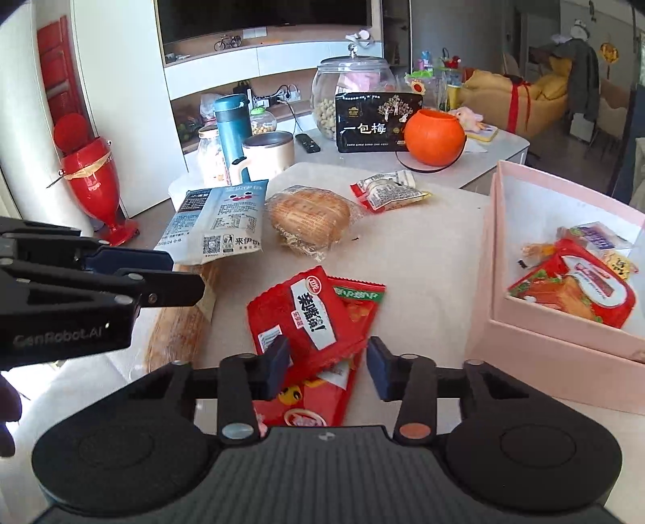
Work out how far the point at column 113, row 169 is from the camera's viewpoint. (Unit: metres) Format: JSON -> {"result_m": 1.072}
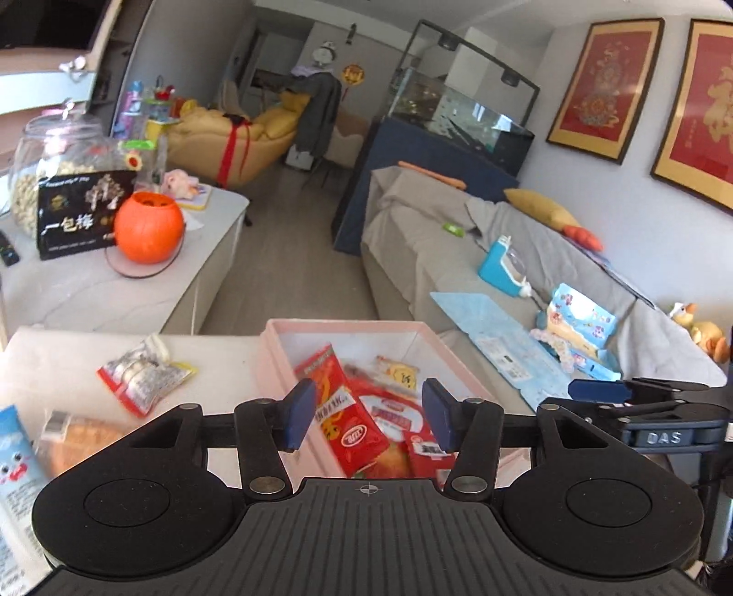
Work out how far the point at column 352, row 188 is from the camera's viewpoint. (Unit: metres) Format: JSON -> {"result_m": 2.081}
